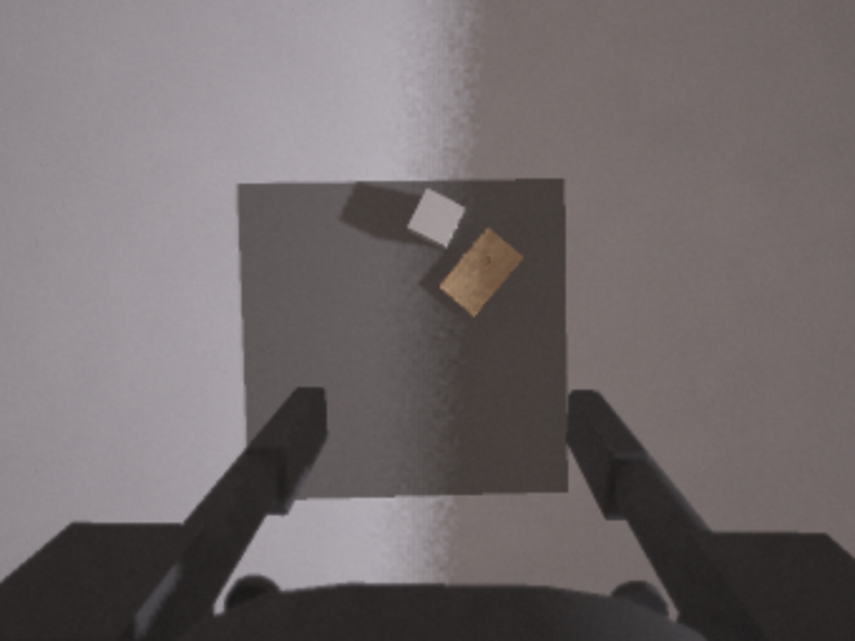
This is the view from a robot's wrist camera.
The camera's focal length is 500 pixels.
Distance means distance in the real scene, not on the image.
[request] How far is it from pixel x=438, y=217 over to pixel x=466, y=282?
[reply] 5.8 centimeters
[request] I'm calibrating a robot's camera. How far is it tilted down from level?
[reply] 87°
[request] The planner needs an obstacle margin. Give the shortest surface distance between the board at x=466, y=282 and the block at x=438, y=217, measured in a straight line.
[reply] 1.5 centimeters
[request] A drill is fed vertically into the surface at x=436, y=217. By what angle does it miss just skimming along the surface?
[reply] 90°
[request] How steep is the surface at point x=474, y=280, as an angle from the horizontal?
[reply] 1°
